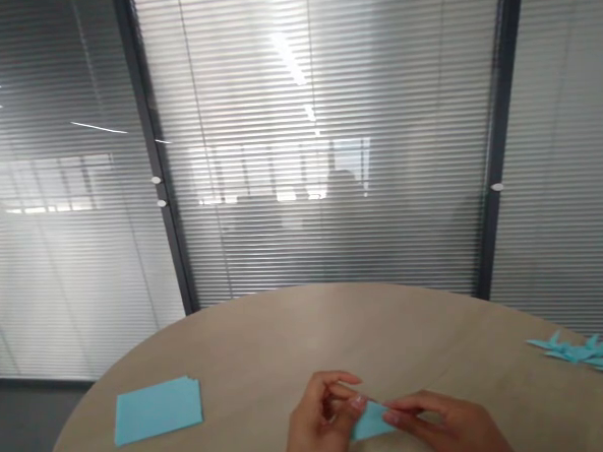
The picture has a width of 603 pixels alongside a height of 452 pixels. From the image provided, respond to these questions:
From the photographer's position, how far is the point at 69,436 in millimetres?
390

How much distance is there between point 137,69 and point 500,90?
3.649 ft

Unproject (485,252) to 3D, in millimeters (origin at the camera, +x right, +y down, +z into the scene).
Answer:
(634, 123, 1122)

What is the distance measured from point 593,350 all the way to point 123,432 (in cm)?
73.2

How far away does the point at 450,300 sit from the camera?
770mm

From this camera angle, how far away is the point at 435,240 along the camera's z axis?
1928 millimetres

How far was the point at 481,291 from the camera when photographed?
117.0cm

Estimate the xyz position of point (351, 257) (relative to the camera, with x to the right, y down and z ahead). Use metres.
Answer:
(0.312, 0.266, 2.023)

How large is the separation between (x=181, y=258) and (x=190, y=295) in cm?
21.7

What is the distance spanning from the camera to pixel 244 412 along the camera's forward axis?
0.429 meters

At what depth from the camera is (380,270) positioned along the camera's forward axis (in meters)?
1.964

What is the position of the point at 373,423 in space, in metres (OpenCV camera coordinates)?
(0.070, 0.258, 0.304)

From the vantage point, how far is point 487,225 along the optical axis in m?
1.089

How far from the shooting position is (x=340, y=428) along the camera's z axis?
10.80 inches

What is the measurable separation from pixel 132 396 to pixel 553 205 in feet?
4.285

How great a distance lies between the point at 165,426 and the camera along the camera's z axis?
0.397 m

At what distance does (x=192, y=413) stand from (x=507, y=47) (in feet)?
4.450

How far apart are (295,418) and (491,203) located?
3.492ft
